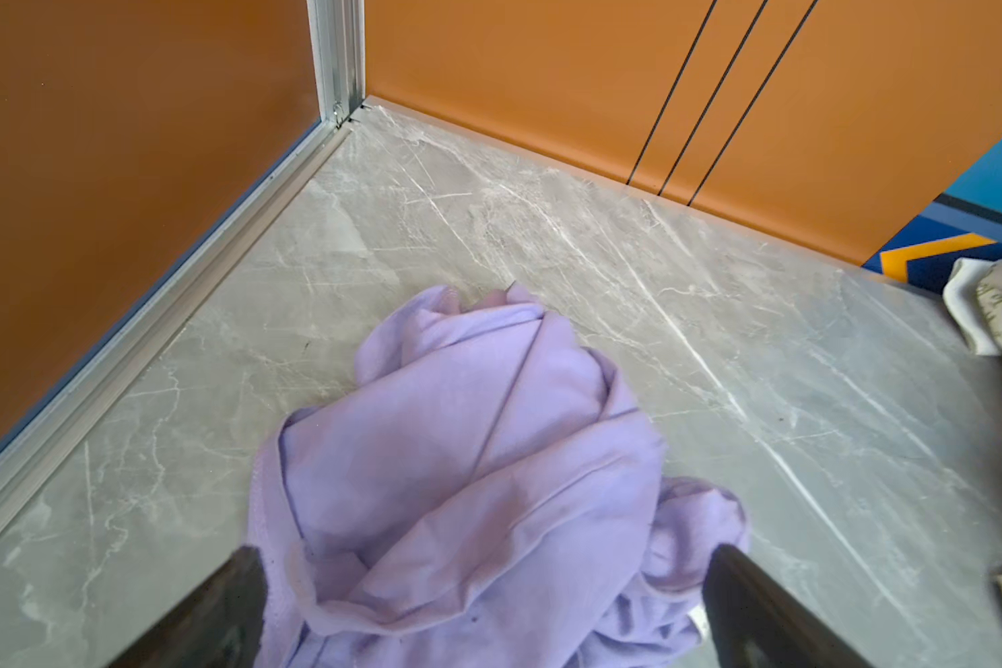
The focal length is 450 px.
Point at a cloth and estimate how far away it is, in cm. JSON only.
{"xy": [475, 535], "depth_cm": 19.9}
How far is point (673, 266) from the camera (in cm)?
42.1
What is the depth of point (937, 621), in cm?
27.6
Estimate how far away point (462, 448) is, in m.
0.228
